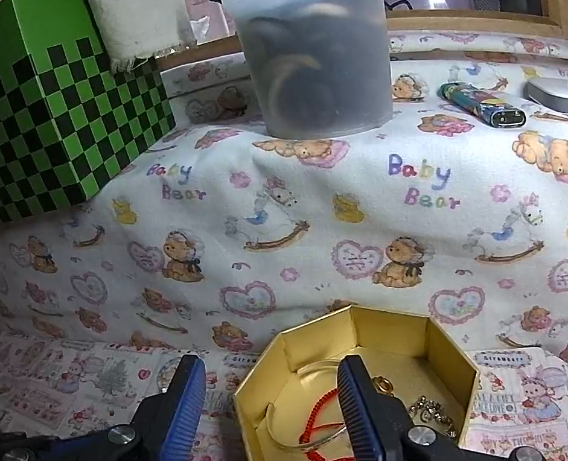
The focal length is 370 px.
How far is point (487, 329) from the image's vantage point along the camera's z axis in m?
0.215

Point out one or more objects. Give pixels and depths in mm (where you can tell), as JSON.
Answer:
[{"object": "lighter", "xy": [484, 104], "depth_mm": 179}, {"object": "green checkered box", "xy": [43, 116], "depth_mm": 163}, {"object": "red beaded string", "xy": [321, 429]}, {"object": "clear plastic tub", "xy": [315, 43]}]

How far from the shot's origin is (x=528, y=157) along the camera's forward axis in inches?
5.98

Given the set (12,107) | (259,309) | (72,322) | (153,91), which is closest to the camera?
(12,107)

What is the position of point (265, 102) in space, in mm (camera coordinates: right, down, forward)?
(-10, -72, 199)

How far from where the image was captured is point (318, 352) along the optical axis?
0.233 m

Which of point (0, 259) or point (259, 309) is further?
point (0, 259)

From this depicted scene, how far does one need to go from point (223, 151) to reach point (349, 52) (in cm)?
8.5

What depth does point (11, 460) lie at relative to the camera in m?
0.053

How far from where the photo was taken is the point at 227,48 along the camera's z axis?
0.939 ft

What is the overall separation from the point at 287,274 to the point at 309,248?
0.022 m

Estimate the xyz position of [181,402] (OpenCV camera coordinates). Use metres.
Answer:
(-0.027, 0.045, 0.087)

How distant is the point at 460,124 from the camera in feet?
0.579

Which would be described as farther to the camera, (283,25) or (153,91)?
(153,91)

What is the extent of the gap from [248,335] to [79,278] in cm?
14.2

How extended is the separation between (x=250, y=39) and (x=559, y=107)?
186 millimetres

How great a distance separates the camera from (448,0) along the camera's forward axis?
0.943 ft

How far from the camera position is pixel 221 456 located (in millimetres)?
187
